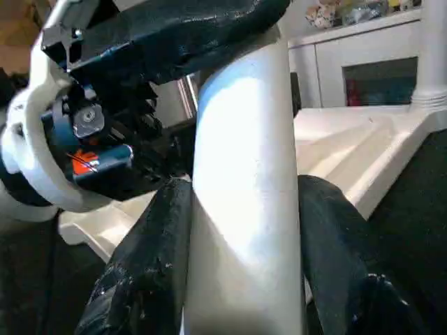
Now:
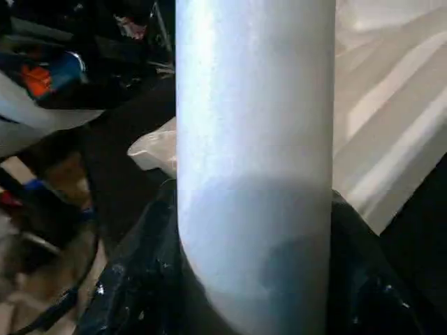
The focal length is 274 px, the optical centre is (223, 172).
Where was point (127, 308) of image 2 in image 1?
on the gripper
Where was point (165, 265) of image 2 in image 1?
on the gripper
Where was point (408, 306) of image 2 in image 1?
on the gripper
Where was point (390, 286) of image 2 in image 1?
on the gripper
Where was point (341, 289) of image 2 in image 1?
on the gripper
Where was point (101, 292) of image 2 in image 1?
on the gripper
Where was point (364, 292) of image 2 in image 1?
on the gripper
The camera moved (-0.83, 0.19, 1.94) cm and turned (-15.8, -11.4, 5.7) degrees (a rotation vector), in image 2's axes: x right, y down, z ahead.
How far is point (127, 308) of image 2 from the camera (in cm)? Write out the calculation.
Match in image 1: it moves with the camera, so can't triangulate
Depth ≈ 5.6 cm
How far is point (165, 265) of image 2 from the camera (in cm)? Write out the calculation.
Match in image 1: it moves with the camera, so can't triangulate
Depth ≈ 6.5 cm
